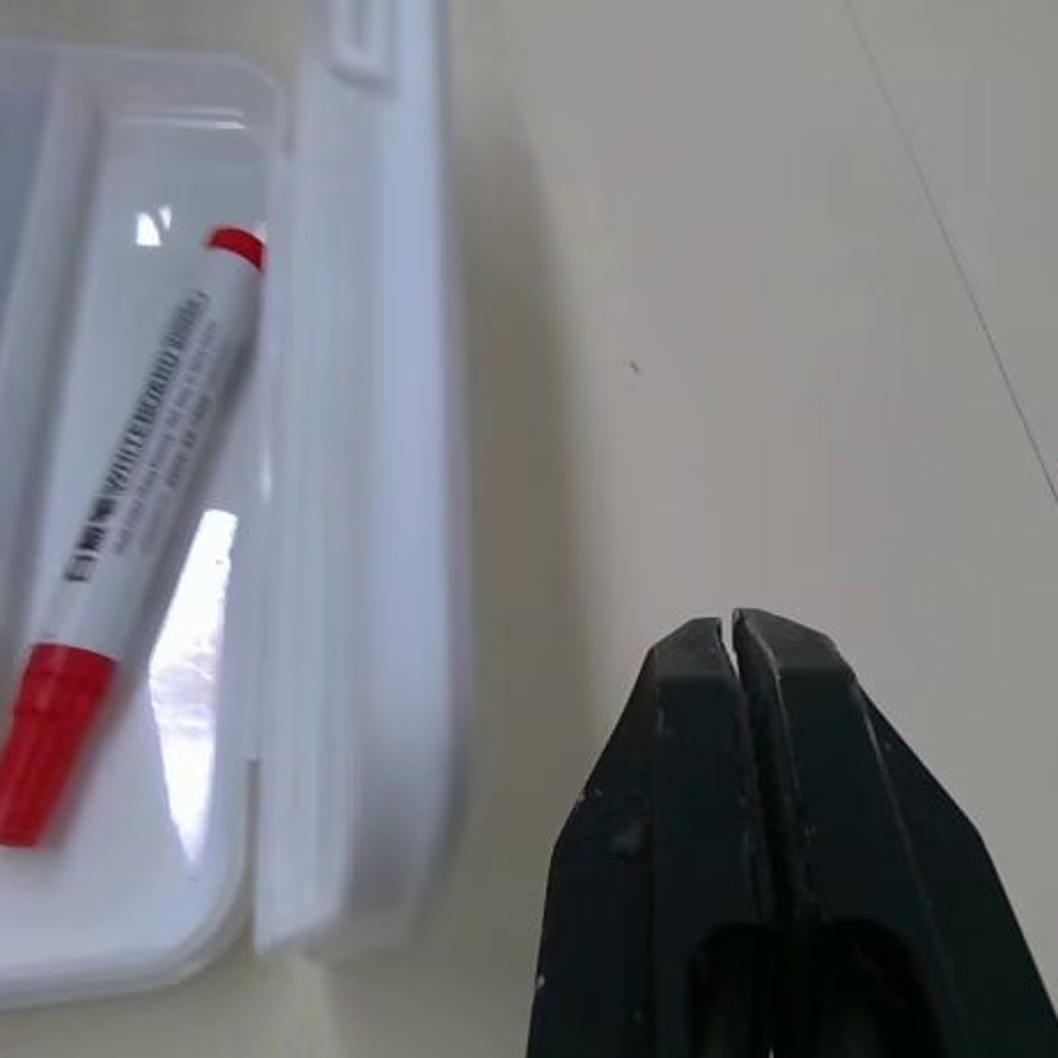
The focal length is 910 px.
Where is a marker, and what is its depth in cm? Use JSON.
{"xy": [92, 620], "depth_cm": 15.6}
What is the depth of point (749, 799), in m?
0.067
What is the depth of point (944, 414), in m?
0.233
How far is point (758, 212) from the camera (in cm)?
24.7
